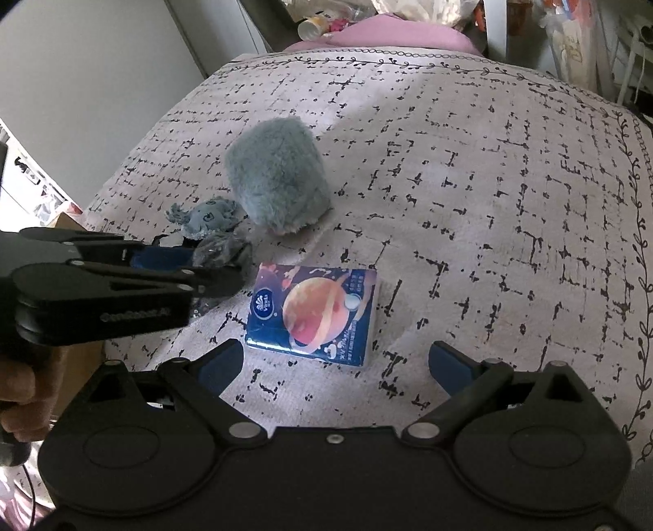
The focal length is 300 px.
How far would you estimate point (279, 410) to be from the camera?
0.531 ft

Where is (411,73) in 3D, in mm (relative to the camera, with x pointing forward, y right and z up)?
(314, 95, 243)

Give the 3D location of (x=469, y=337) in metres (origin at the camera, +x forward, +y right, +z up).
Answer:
(0.155, 0.075, -0.038)

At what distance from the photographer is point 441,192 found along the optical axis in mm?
207

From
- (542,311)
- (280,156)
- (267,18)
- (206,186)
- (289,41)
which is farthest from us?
(289,41)

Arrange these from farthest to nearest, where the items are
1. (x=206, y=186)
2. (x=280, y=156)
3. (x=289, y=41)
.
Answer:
(x=289, y=41)
(x=206, y=186)
(x=280, y=156)

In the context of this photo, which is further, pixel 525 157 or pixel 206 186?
pixel 206 186

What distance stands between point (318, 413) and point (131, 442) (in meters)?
0.13

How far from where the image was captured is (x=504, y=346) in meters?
0.15

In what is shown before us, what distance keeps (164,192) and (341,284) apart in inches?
11.52

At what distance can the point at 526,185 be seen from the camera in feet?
0.64

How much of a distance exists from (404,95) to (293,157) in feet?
0.62

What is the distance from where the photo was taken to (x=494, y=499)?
3.4 centimetres

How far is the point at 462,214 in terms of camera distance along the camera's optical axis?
194mm

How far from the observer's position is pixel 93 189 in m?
1.02

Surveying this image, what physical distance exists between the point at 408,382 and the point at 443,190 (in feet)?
0.45

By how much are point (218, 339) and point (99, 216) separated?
333mm

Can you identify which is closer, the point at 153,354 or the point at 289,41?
the point at 153,354

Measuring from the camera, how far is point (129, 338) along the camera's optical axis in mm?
232

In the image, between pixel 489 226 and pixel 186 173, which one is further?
pixel 186 173

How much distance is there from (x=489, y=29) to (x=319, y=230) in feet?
1.74

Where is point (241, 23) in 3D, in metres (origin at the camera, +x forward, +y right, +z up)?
(0.905, -0.384, 1.013)

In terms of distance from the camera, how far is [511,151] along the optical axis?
0.22m
